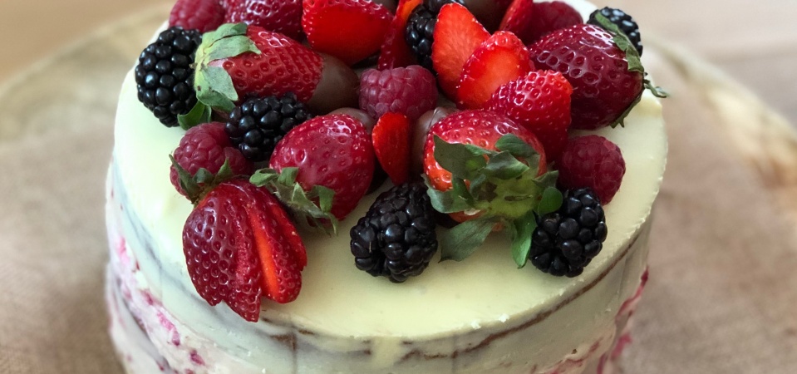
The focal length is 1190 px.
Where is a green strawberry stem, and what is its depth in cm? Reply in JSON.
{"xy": [492, 194], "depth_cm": 29.4}
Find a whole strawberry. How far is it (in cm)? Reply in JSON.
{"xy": [243, 249], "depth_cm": 29.0}
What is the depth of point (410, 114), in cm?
32.2
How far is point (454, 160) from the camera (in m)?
0.29
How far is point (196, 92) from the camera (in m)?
0.32
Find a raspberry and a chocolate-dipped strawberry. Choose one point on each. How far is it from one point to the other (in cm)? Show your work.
Raspberry: pixel (207, 153), depth ≈ 30.8 cm
Chocolate-dipped strawberry: pixel (268, 70), depth ≈ 31.8 cm
Offset in the image plane ≈ 2.7 cm
Depth offset = 31.8 - 30.8 = 1.0 cm
Total distance = √(offset in the image plane² + depth offset²) = √(2.7² + 1.0²) = 2.9 cm
